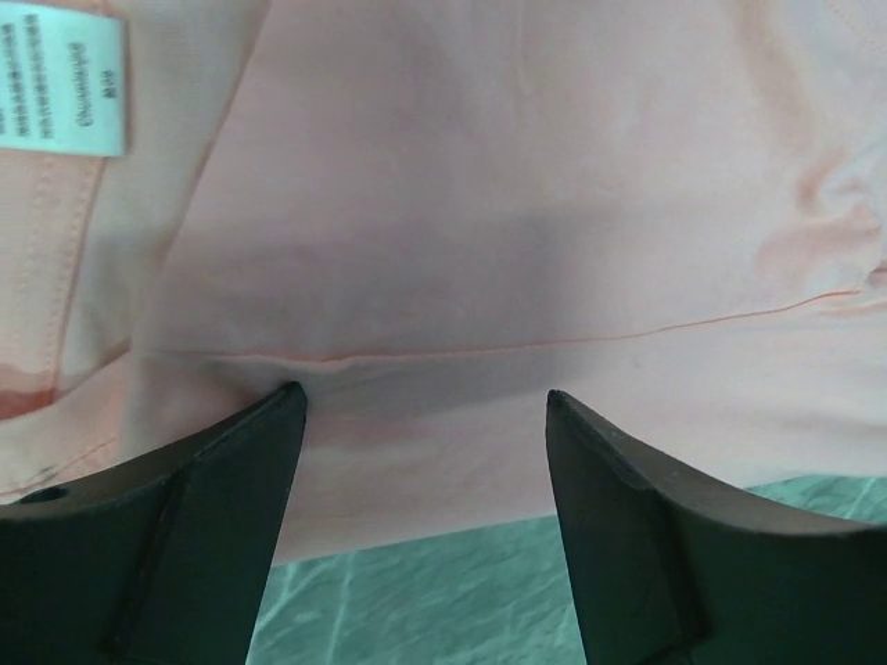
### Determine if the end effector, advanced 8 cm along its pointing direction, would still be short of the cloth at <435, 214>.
No

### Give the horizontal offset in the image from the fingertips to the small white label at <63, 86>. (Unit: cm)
Approximately 7.0 cm left.

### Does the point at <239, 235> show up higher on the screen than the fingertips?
Yes.

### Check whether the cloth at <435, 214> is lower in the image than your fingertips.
No.

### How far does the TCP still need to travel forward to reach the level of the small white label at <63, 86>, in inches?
It's 0.9 in.

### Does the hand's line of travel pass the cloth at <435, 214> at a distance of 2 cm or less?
No

